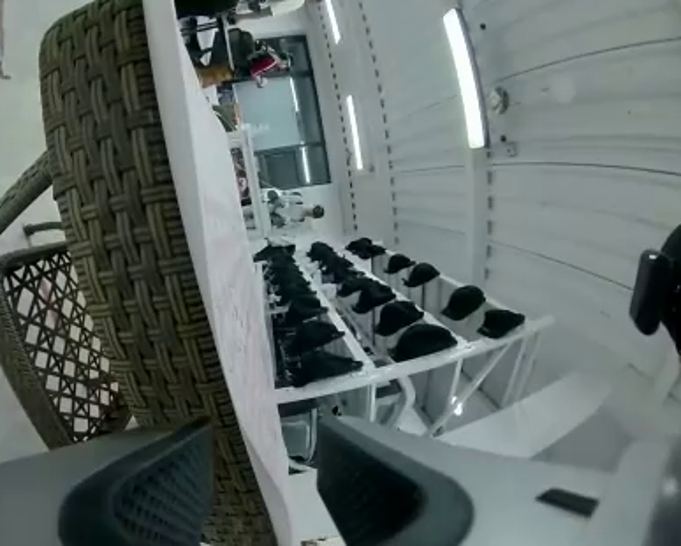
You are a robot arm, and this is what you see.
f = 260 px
Is the gap between the camera and pixel (439, 212) smaller than 9 m? (Y/N) Y
Give me the range from the camera to pixel (368, 254). (Unit: m) Just the number. 2.6
Would you say pixel (416, 131) is behind pixel (382, 134), depth-wise, from the camera's view? (Y/N) N
Is it more than 4 m from the camera to pixel (470, 229)? (Y/N) N
Quick check: how far is pixel (368, 254) from pixel (439, 212)? (Unit: m) Just the number. 1.5
